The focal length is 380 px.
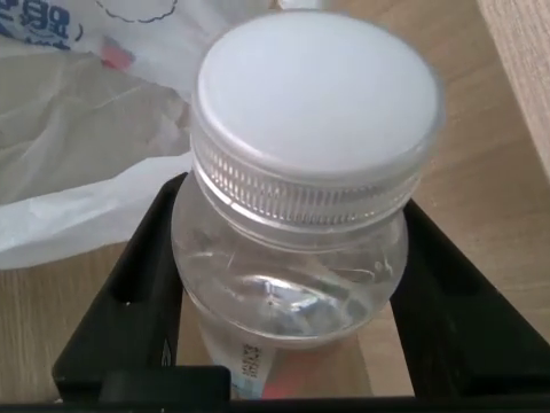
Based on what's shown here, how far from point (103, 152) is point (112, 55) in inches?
3.64

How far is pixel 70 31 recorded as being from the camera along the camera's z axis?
0.895 feet

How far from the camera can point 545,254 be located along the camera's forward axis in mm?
294

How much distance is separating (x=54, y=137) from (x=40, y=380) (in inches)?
6.06

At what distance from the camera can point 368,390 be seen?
393 millimetres

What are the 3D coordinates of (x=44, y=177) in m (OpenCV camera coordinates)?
(-0.148, -0.019, 0.226)

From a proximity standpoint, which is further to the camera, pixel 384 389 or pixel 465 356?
pixel 384 389

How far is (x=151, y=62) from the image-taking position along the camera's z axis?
314 millimetres

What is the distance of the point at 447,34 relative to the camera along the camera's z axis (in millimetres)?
337

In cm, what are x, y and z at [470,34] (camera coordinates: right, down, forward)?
(16.3, -14.4, 32.5)

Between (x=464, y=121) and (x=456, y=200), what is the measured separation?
0.07 meters

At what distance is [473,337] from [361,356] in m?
0.36

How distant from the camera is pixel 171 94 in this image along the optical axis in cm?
32.5

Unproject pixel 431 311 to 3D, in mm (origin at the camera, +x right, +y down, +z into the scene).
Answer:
(33, 22, 82)

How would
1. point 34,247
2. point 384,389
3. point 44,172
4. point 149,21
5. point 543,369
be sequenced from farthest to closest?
point 384,389 > point 149,21 > point 44,172 > point 34,247 > point 543,369

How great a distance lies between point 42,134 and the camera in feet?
0.78

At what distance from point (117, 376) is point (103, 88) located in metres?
0.27

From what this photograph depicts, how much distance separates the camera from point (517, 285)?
12.07 inches

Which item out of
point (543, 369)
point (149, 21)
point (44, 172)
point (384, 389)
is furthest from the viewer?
point (384, 389)

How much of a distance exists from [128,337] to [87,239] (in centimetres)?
13.9

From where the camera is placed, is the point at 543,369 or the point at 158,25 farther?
the point at 158,25

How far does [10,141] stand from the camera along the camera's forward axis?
22.3 cm
